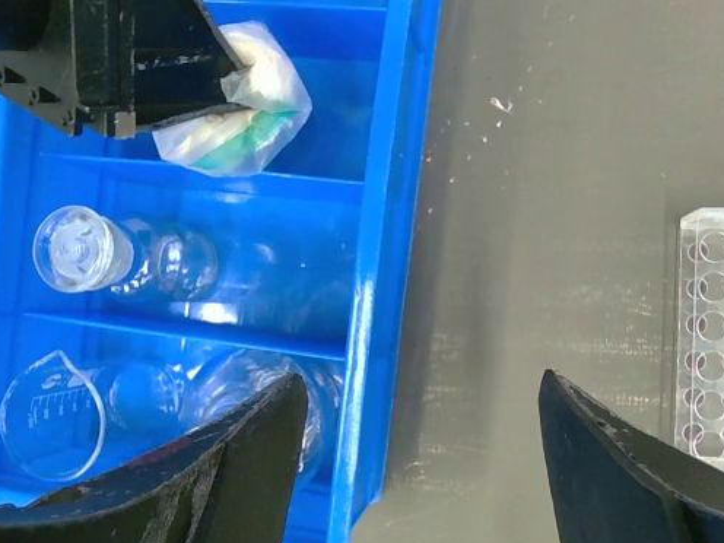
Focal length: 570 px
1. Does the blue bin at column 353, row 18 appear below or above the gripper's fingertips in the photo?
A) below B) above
B) above
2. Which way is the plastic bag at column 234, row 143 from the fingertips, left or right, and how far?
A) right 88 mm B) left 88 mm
B) left 88 mm
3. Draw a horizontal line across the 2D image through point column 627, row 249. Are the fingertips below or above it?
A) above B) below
B) below
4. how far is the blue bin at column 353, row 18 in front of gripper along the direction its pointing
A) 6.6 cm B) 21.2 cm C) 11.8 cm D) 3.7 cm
B) 21.2 cm
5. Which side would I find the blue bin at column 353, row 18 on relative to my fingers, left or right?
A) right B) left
B) left
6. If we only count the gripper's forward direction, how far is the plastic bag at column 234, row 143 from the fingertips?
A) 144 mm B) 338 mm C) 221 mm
A) 144 mm
